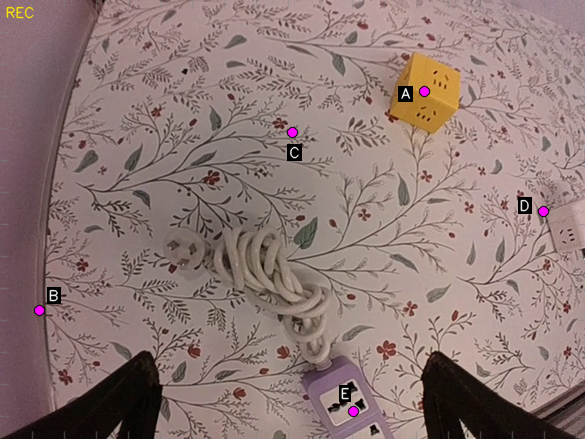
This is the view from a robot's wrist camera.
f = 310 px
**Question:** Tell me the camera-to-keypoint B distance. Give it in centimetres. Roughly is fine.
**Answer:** 25 centimeters

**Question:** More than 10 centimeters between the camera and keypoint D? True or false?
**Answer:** true

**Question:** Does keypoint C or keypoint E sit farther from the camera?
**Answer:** keypoint C

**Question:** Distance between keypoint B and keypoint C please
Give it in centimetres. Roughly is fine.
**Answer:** 34 centimeters

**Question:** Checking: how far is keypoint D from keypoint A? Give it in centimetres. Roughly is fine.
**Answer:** 24 centimeters

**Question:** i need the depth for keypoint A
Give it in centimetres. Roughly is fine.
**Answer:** 27 centimeters

